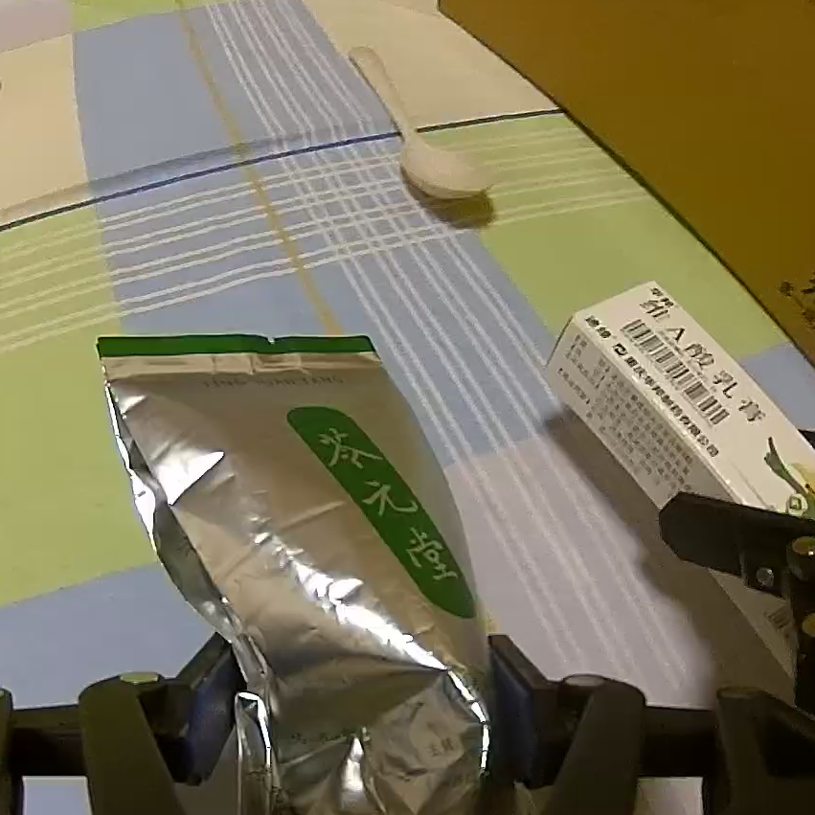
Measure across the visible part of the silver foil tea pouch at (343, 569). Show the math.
Actual size ≈ 5.5 cm
Edges: (201, 614), (462, 533)
Apparent size = √((462 - 201)² + (614 - 533)²) = 273 px
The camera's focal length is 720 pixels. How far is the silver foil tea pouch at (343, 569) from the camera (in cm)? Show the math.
Depth = focal length × actual size / apparent size = 720 × 5.5 / 273 = 14.5 cm
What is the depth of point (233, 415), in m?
0.15
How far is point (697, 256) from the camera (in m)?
0.29
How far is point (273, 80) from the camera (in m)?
0.33
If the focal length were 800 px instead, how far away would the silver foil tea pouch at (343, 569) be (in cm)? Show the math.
Depth = focal length × actual size / apparent size = 800 × 5.5 / 273 = 16.1 cm
